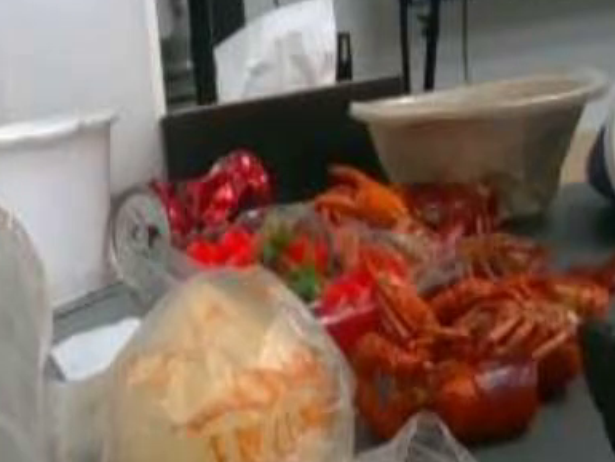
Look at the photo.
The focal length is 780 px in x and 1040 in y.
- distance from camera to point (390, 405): 11 in.
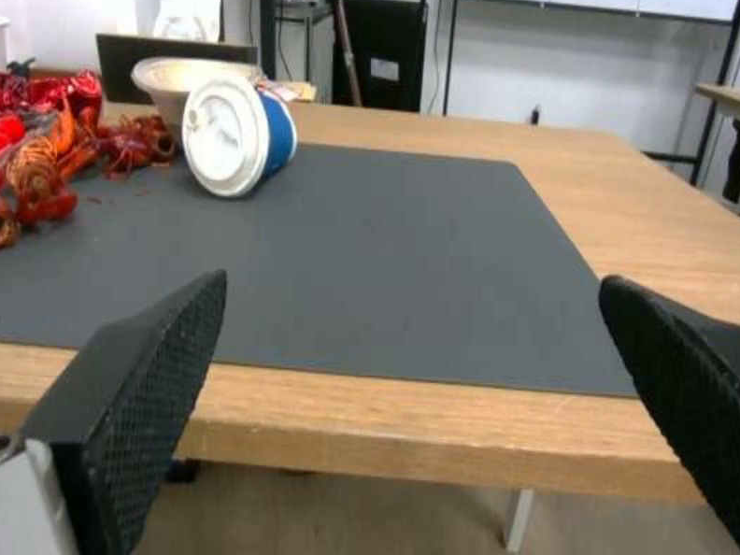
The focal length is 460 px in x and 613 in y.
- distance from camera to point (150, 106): 29 in.
